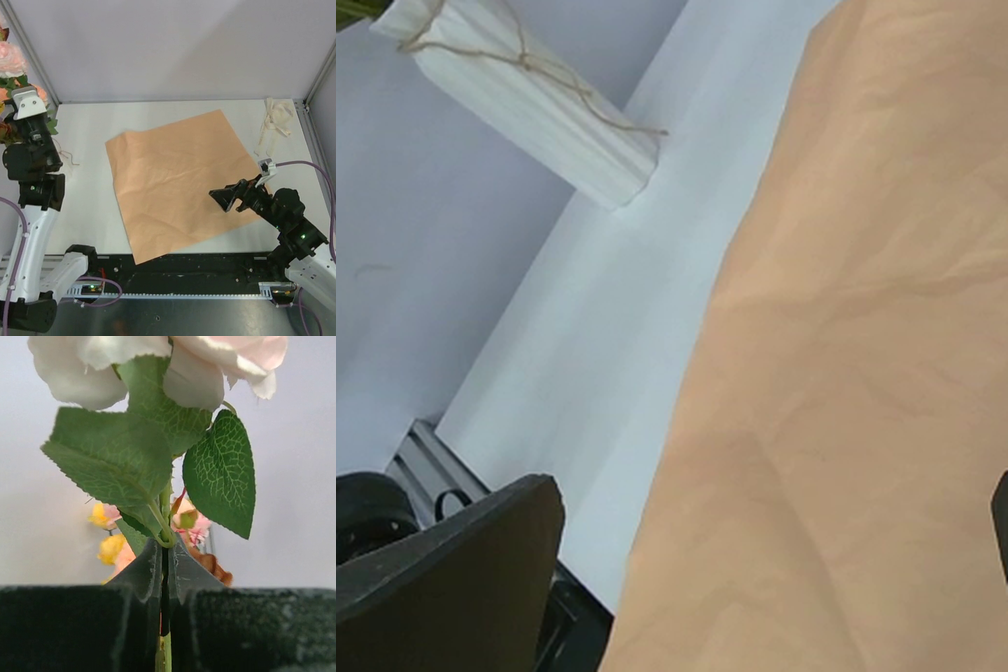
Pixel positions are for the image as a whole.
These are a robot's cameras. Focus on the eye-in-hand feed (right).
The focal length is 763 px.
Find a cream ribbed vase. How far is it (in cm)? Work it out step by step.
Location: (523, 84)
Edge pixels: (490, 123), (549, 51)
Span in pixels = √((549 − 490)² + (123 − 51)²) = 93 px
Actual span ≈ 7.7 cm
Distance from the camera = focal length × actual span / span in pixels = 763 × 7.7 / 93 = 63.2 cm
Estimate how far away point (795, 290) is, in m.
0.499
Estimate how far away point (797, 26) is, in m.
0.648
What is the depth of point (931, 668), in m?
0.336
